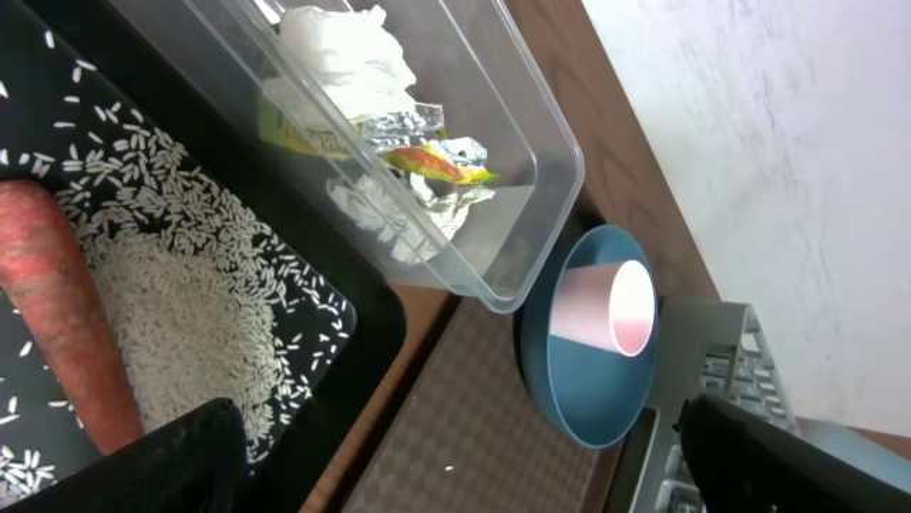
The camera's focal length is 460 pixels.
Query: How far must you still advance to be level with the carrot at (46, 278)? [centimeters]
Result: around 8.1 centimeters
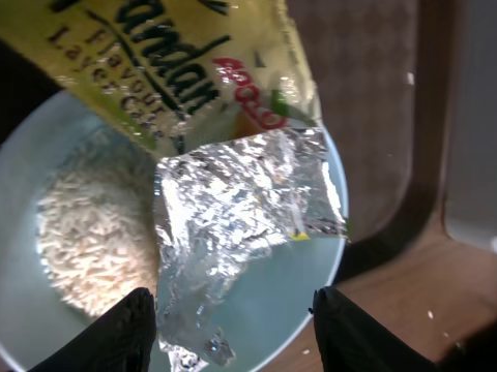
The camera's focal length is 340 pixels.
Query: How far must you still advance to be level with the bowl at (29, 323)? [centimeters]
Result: around 0.6 centimeters
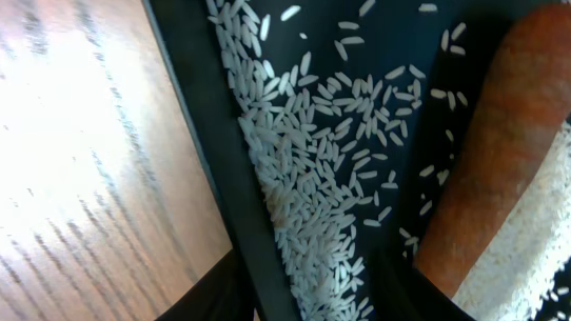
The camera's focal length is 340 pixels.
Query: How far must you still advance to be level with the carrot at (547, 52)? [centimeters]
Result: around 3.1 centimeters
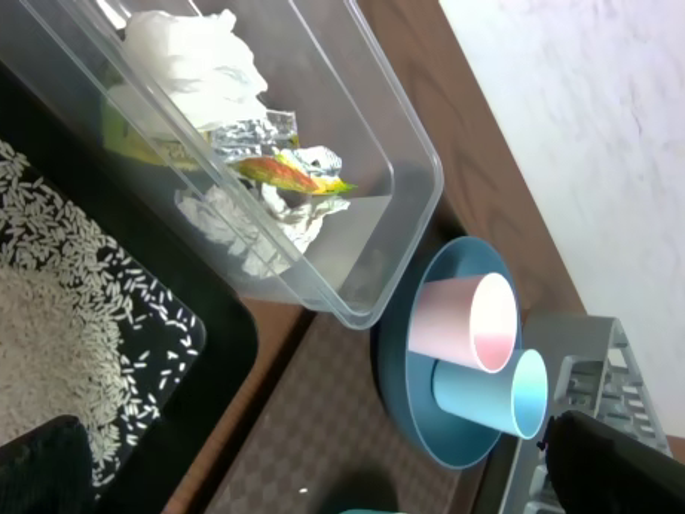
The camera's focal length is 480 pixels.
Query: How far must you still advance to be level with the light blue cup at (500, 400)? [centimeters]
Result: around 23.8 centimeters
